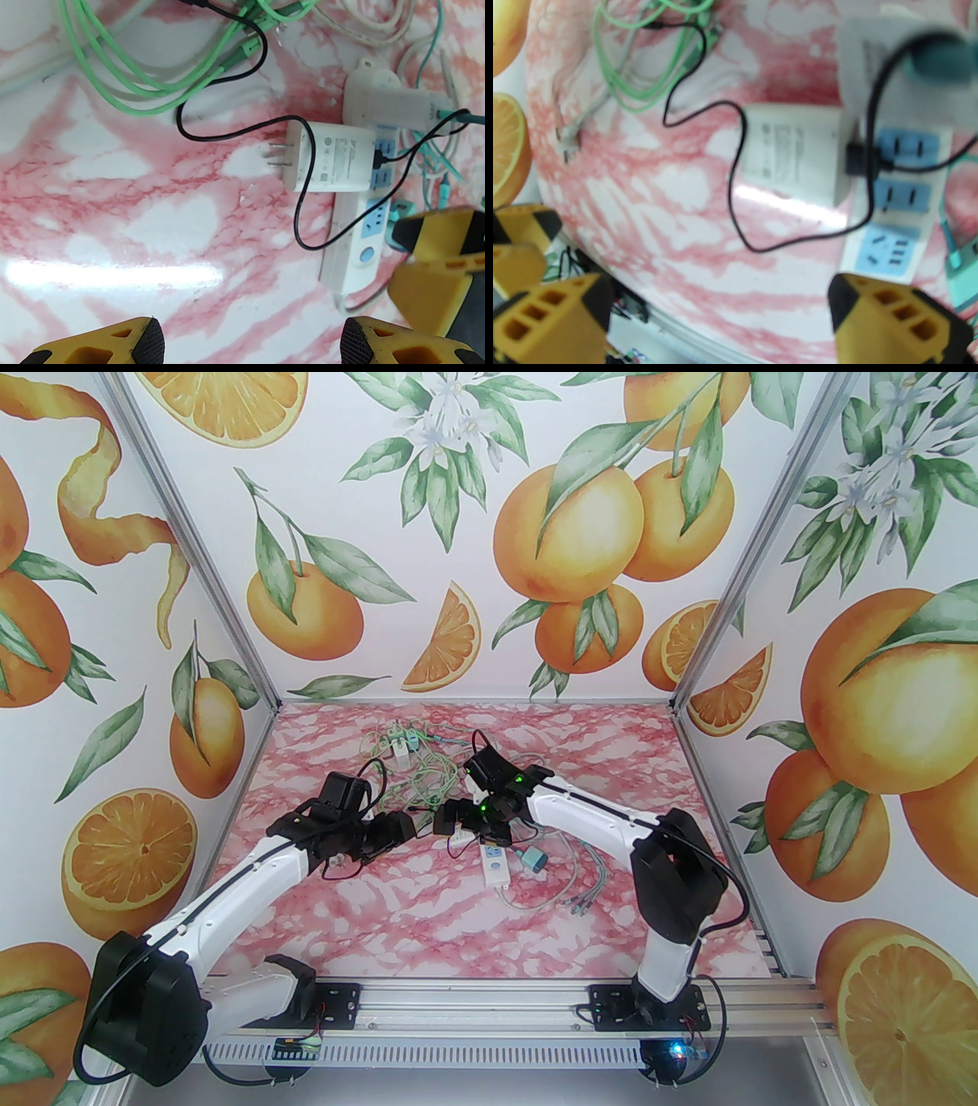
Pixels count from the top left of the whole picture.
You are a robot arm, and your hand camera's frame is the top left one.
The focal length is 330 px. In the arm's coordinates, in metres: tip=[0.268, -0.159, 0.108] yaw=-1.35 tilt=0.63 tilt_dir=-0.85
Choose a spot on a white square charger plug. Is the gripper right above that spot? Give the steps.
White square charger plug: at (333, 158)
Where the gripper would land: (133, 223)
Gap right in the picture ≈ 0.121 m
Gap up in the picture ≈ 0.031 m
Picture right, in the arm's axes = (cos(yaw), sin(yaw)) = (cos(-1.35), sin(-1.35)) = (0.219, -0.976)
Picture up, in the arm's axes = (-sin(yaw), cos(yaw)) = (0.976, 0.219)
Move = gap right × picture right + gap up × picture up = 0.121 × (0.219, -0.976) + 0.031 × (0.976, 0.219) = (0.057, -0.111) m
Target = tip + move = (0.268, -0.159) + (0.057, -0.111) = (0.325, -0.270) m
Length of the move = √(0.057² + (-0.111)²) = 0.125 m
Lined up (within 0.02 m)? 0.125 ≥ 0.02, so no
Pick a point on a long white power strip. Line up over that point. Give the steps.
Long white power strip: at (362, 237)
Where the gripper would land: (133, 223)
Gap right in the picture ≈ 0.172 m
Gap up in the picture ≈ -0.039 m
Picture right, in the arm's axes = (cos(yaw), sin(yaw)) = (cos(-1.35), sin(-1.35)) = (0.219, -0.976)
Picture up, in the arm's axes = (-sin(yaw), cos(yaw)) = (0.976, 0.219)
Move = gap right × picture right + gap up × picture up = 0.172 × (0.219, -0.976) + (-0.039) × (0.976, 0.219) = (0.000, -0.176) m
Target = tip + move = (0.268, -0.159) + (0.000, -0.176) = (0.268, -0.335) m
Length of the move = √(0.000² + (-0.176)²) = 0.176 m
Already lined up (within 0.02 m)? 0.176 ≥ 0.02, so no
